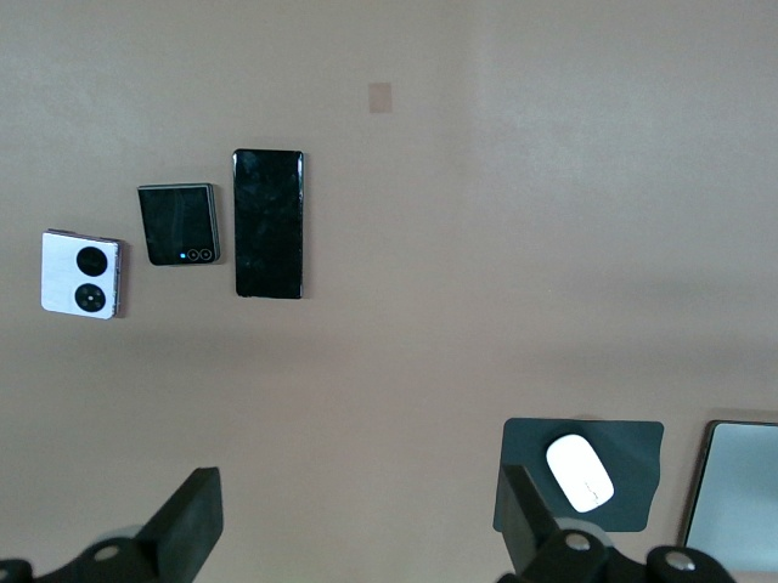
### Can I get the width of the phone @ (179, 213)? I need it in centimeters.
7.5

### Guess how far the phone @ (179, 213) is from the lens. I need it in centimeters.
49.0

